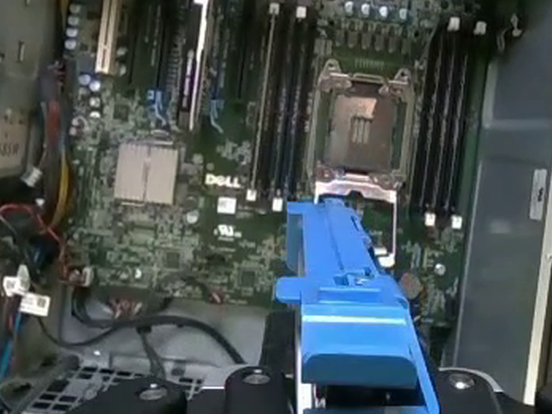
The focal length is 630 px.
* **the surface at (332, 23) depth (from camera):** 46.4 cm
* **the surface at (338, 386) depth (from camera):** 11.4 cm
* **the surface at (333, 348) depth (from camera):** 11.4 cm
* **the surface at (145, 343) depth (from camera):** 49.3 cm
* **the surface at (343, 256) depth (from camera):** 16.5 cm
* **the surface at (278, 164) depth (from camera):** 47.6 cm
